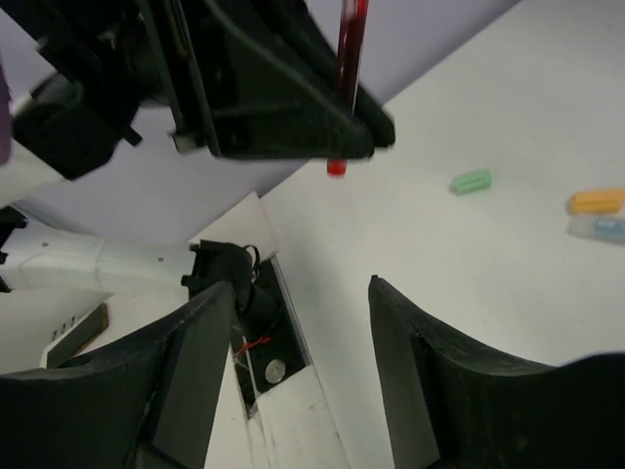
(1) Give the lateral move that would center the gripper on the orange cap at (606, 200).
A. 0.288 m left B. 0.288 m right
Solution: B
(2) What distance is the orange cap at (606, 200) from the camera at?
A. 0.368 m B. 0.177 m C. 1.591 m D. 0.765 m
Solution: A
